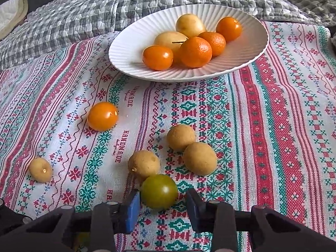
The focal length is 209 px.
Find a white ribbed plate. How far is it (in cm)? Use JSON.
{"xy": [131, 67], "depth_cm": 22.9}
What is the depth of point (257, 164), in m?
0.162
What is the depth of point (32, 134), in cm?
24.9
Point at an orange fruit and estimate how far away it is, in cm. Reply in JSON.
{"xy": [103, 116], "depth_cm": 21.5}
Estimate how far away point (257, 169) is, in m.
0.160
